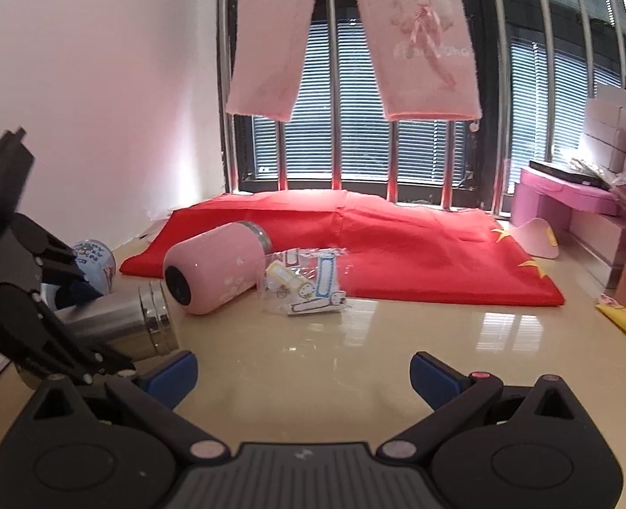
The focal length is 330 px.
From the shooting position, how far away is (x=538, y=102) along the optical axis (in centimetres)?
64.4

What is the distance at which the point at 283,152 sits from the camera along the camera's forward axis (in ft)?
2.516

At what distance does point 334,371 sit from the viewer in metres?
0.265

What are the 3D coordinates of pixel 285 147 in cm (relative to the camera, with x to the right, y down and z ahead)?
(-6.7, -26.3, 76.8)

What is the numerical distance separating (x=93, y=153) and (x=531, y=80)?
1035mm

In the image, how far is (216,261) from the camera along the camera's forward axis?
1.103 ft

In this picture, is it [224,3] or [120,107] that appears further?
[224,3]

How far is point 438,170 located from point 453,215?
17.5 centimetres

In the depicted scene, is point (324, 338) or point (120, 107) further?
point (120, 107)

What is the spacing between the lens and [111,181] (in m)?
0.558

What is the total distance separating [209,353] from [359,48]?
2.349 ft

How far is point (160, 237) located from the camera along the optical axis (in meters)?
0.554

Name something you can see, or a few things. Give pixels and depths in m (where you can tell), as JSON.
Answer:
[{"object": "clear plastic packet", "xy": [304, 285]}, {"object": "red cloth", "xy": [392, 245], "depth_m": 0.490}, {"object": "pink cup", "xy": [216, 272], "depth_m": 0.333}, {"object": "blue printed cup", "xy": [96, 263], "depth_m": 0.326}]

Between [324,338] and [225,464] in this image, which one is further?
[324,338]

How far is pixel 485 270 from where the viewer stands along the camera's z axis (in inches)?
16.69

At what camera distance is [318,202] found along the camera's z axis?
626 mm

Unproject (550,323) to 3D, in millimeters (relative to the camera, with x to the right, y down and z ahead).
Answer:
(284, 77, 307)

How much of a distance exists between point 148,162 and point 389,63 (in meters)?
0.569
